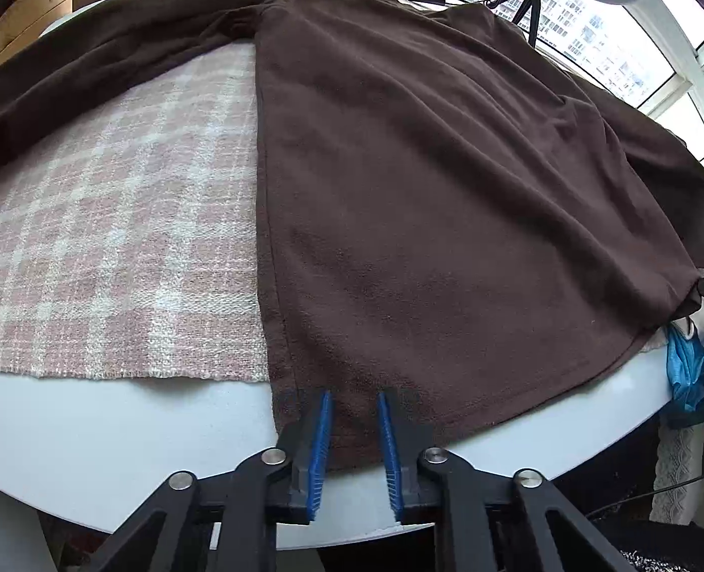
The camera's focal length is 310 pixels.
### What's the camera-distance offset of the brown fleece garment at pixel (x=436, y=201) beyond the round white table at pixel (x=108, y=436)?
7.4 centimetres

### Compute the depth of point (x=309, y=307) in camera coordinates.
13.2 centimetres

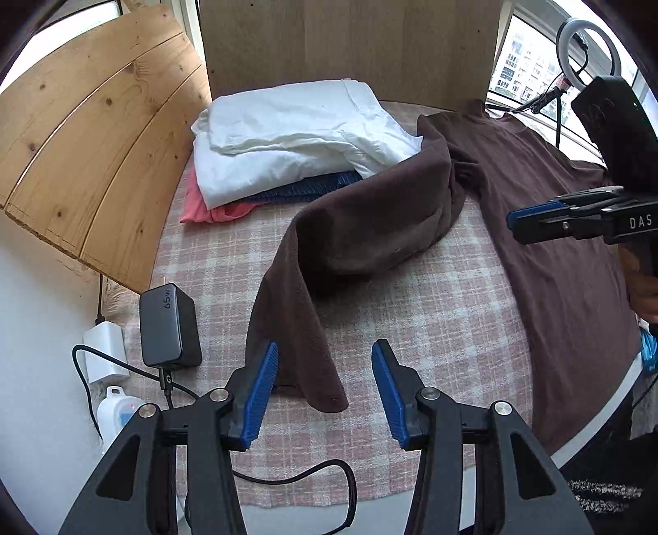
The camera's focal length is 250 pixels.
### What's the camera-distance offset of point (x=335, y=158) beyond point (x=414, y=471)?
7.2 centimetres

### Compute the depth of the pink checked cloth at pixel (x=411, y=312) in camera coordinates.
21.1 centimetres

